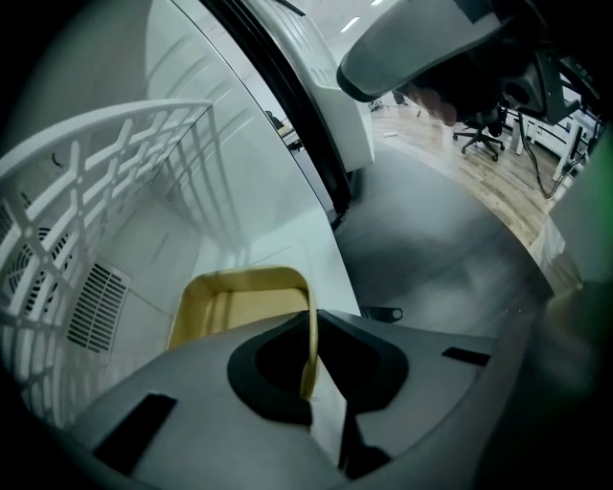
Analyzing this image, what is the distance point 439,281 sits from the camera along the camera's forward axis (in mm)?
148

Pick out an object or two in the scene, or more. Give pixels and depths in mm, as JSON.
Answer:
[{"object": "yellow container", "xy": [238, 304], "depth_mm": 155}]

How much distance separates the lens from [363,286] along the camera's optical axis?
19.6 centimetres

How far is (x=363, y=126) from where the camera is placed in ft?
0.550

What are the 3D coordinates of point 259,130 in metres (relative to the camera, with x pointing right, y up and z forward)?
(-0.058, 0.133, 0.140)

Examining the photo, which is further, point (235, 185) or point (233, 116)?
point (235, 185)

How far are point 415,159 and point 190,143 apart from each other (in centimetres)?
44.8

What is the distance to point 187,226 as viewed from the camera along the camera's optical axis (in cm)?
20.2

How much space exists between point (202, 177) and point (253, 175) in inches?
2.81

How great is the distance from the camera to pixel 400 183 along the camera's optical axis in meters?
0.265

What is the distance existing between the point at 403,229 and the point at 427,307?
126mm

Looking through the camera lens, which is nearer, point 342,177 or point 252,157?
point 252,157

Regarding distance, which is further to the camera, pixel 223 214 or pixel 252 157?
pixel 223 214

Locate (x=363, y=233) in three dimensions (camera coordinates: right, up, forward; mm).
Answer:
(97, 16, 244)

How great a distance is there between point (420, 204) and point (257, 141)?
0.278m

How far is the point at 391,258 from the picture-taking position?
199 mm

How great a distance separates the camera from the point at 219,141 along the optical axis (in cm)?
13.6

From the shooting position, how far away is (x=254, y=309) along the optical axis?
0.494 feet
